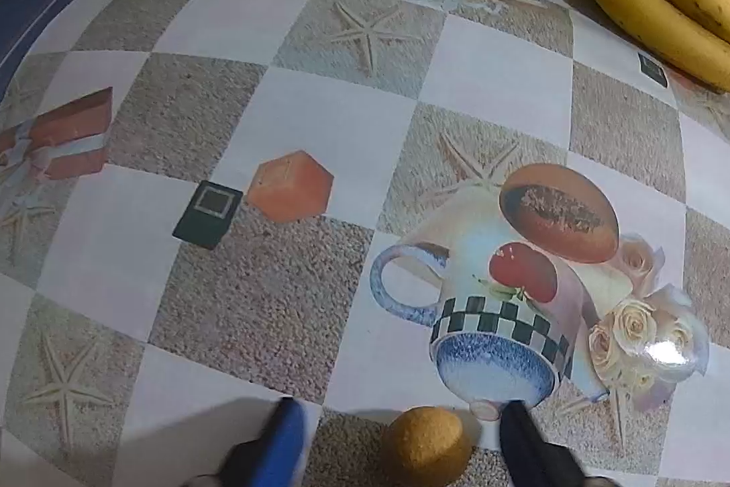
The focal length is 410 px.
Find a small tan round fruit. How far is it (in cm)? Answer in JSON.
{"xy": [425, 444], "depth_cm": 10.5}
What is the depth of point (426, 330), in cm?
13.4
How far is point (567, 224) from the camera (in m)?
0.148
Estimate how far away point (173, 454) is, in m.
0.116
